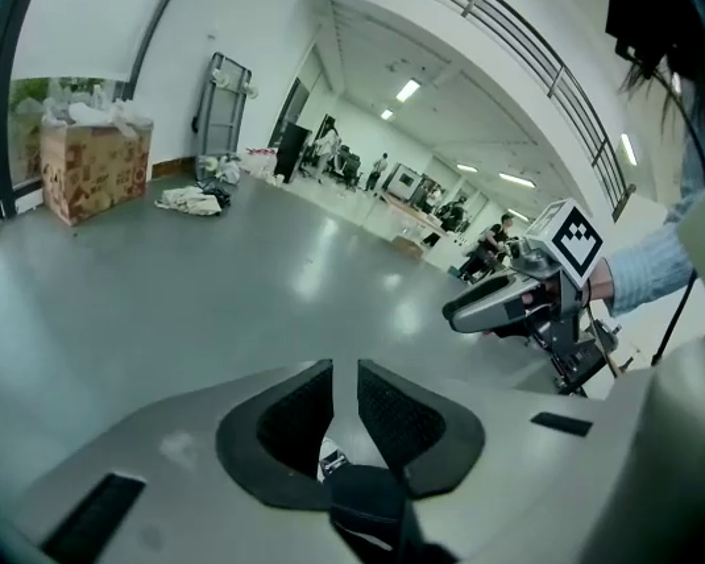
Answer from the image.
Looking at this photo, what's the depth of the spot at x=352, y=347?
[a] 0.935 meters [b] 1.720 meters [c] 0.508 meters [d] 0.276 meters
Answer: a
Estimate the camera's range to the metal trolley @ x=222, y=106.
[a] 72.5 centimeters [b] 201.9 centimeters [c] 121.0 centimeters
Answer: c
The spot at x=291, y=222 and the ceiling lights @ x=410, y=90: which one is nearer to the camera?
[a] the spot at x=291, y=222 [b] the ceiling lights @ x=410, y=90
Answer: a
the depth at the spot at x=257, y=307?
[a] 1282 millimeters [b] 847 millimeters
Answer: b
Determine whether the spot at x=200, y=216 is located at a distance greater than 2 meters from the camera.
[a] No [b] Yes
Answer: a
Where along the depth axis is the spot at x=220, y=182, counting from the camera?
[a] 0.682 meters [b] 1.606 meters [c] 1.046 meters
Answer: b
